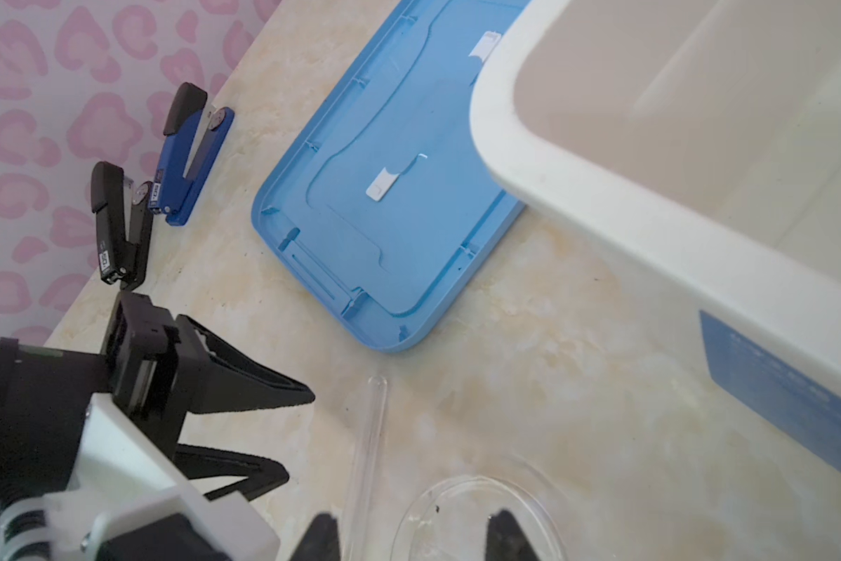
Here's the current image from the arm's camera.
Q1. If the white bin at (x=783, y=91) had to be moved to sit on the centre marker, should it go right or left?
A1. Left

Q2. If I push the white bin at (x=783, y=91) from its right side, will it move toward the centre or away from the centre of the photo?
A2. Toward the centre

